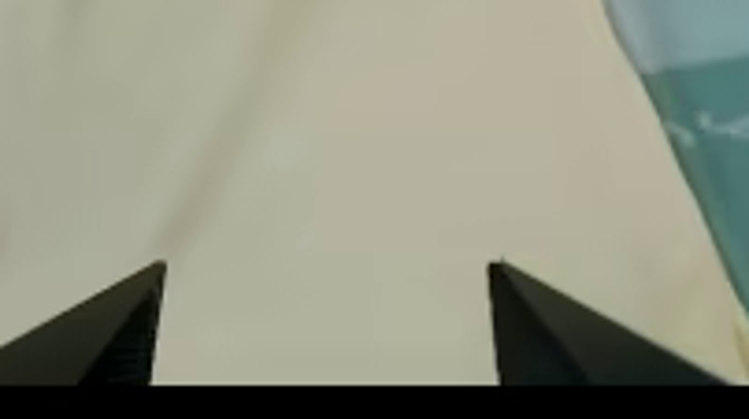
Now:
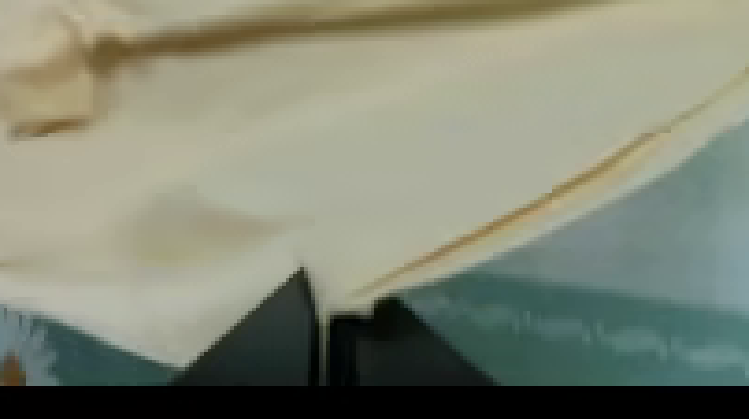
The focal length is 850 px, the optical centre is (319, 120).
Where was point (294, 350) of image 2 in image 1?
on the gripper
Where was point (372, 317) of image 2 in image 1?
on the gripper
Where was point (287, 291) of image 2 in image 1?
on the gripper
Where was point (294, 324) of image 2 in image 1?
on the gripper
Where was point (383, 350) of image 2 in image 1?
on the gripper
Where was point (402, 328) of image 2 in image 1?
on the gripper
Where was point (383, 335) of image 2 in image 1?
on the gripper
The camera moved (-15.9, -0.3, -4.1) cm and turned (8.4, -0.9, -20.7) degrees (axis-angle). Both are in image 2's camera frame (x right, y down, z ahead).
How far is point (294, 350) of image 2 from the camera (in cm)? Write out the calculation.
Same point in image 1: it moves with the camera, so can't triangulate
Depth by eye ~ 14.5 cm
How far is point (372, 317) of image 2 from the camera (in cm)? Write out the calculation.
Same point in image 1: it moves with the camera, so can't triangulate
Depth by eye ~ 16.1 cm
